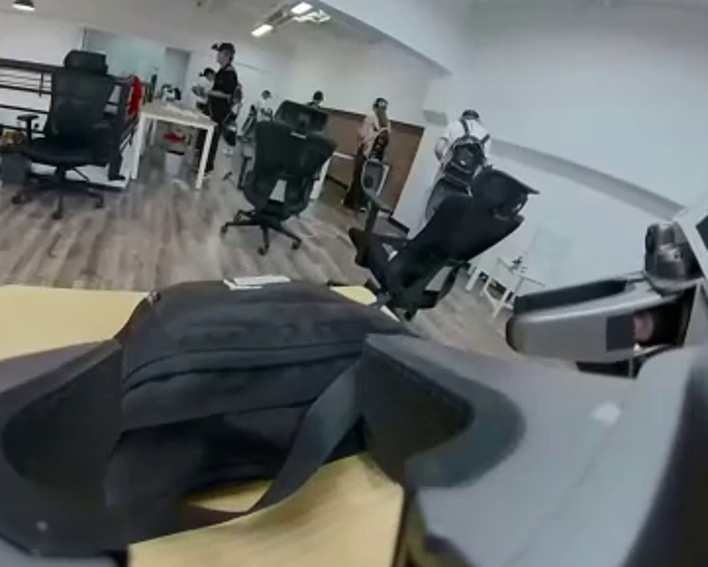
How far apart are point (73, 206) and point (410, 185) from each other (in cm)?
393.1

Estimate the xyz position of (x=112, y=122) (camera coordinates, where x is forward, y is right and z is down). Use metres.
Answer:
(1.581, -1.889, -1.238)

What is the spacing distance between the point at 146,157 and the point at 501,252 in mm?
4437

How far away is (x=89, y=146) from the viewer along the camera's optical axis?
1359 millimetres

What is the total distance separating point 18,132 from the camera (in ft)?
3.781

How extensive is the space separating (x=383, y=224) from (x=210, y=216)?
2.567 m

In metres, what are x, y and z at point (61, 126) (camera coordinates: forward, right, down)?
(1.179, -1.999, -1.016)

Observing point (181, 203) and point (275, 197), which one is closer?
point (275, 197)

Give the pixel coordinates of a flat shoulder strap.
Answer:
[316,432]

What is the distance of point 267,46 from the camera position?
4.023 metres

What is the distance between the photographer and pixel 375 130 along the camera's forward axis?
12.115 feet

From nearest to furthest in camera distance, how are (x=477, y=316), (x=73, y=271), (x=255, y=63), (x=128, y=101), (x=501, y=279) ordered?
(x=73, y=271)
(x=128, y=101)
(x=477, y=316)
(x=501, y=279)
(x=255, y=63)

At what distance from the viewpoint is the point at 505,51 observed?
2843 millimetres

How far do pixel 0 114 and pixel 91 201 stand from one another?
1.319m

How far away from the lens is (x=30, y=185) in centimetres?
124.7

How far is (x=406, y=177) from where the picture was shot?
416.0 centimetres

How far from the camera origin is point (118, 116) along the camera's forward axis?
1.586 metres

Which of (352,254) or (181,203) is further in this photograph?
(352,254)
